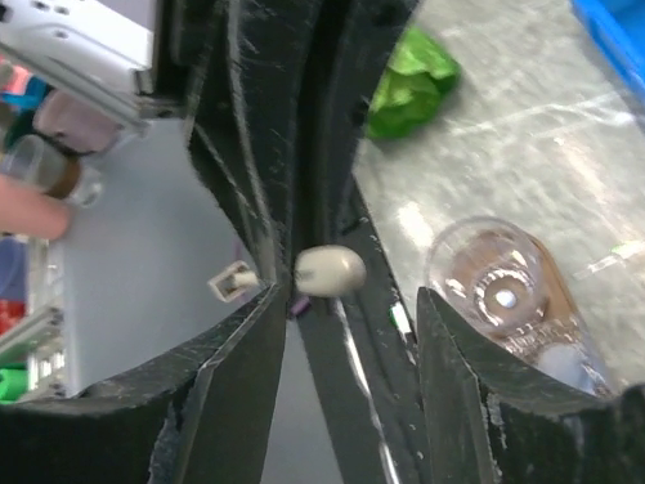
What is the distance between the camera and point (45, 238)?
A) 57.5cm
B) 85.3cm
B) 85.3cm

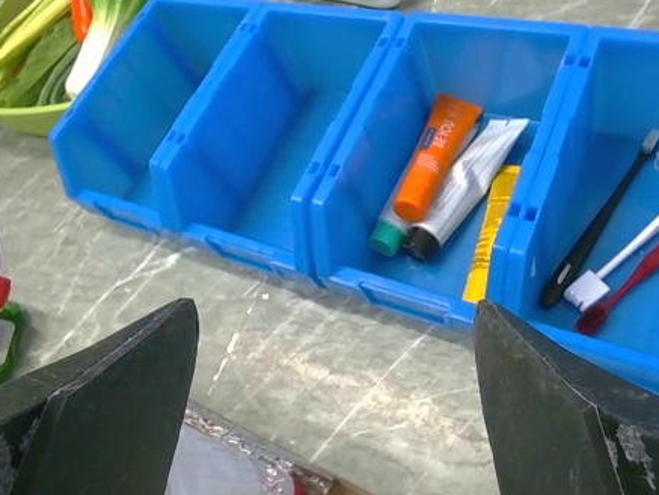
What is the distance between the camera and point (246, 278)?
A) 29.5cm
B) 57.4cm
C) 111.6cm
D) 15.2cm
B) 57.4cm

